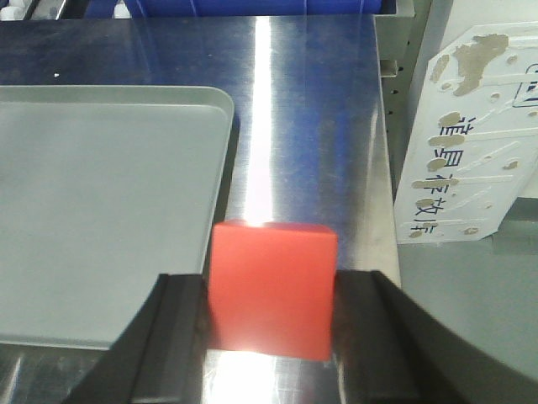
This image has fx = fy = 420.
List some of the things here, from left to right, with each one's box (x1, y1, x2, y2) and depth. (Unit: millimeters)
1. gray tray: [0, 86, 234, 348]; 352 mm
2. white printed panel: [395, 23, 538, 243]; 873 mm

